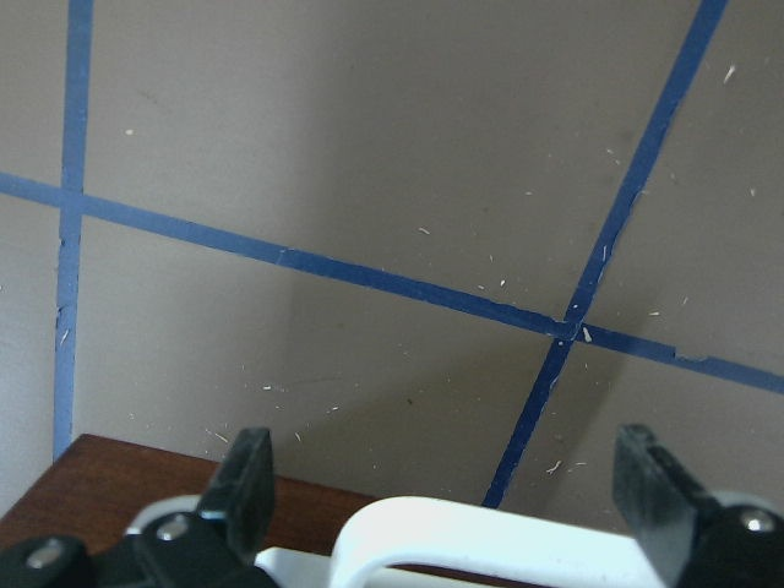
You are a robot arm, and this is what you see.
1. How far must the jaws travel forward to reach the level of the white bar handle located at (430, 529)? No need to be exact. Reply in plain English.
1 centimetre.
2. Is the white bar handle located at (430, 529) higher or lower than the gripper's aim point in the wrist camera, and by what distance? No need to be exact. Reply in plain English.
The white bar handle located at (430, 529) is 4 centimetres down.
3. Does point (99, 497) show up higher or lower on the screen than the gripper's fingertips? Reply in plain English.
Point (99, 497) is lower in the photo.
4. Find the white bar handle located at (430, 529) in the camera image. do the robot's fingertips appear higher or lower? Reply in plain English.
The robot's fingertips are higher in the camera image.
